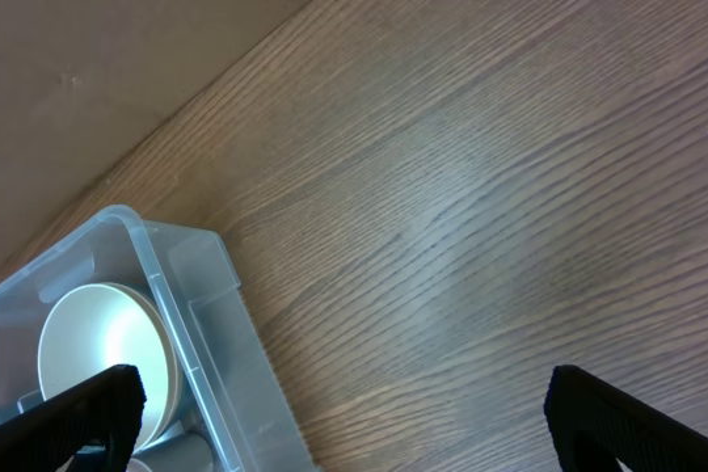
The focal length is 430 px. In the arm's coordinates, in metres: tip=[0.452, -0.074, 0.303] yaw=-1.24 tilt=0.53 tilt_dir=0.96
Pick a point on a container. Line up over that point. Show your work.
Container: at (163, 257)
Spot straight below the gripper: (450, 271)
Error right in the image ≈ -0.223 m
Error up in the image ≈ 0.012 m
Image right, in the arm's axes = (cos(yaw), sin(yaw)) = (cos(-1.24), sin(-1.24)) = (0.325, -0.946)
Image up, in the arm's axes = (-sin(yaw), cos(yaw)) = (0.946, 0.325)
Move = error right × image right + error up × image up = -0.223 × (0.325, -0.946) + 0.012 × (0.946, 0.325) = (-0.061, 0.215) m
Goal = tip + move = (0.452, -0.074) + (-0.061, 0.215) = (0.391, 0.141) m
Distance to move = √((-0.061)² + 0.215²) = 0.223 m
Lined up before moving (within 0.02 m)? 0.223 ≥ 0.02, so no
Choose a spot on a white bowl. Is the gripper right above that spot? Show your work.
White bowl: at (104, 332)
Spot straight below the gripper: (450, 271)
Error right in the image ≈ -0.346 m
Error up in the image ≈ -0.074 m
Image right, in the arm's axes = (cos(yaw), sin(yaw)) = (cos(-1.24), sin(-1.24)) = (0.325, -0.946)
Image up, in the arm's axes = (-sin(yaw), cos(yaw)) = (0.946, 0.325)
Move = error right × image right + error up × image up = -0.346 × (0.325, -0.946) + (-0.074) × (0.946, 0.325) = (-0.182, 0.303) m
Goal = tip + move = (0.452, -0.074) + (-0.182, 0.303) = (0.270, 0.229) m
Distance to move = √((-0.182)² + 0.303²) = 0.353 m
Lined up (within 0.02 m)? 0.353 ≥ 0.02, so no
